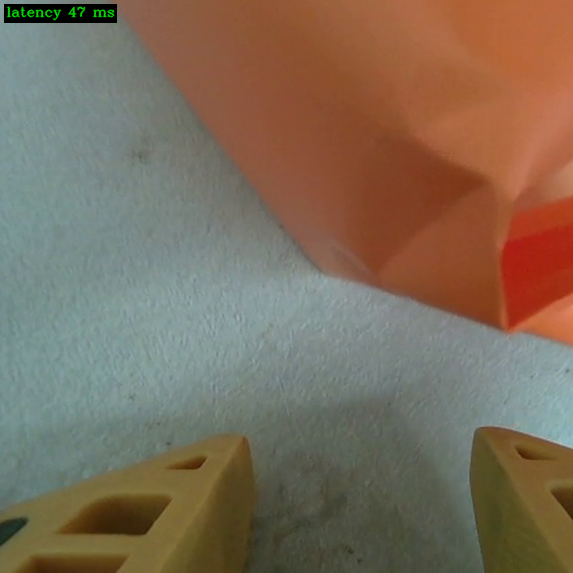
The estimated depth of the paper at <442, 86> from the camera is 42 millimetres.
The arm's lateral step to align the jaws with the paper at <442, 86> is 7 millimetres right.
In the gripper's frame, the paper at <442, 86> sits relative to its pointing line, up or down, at 66 millimetres up.
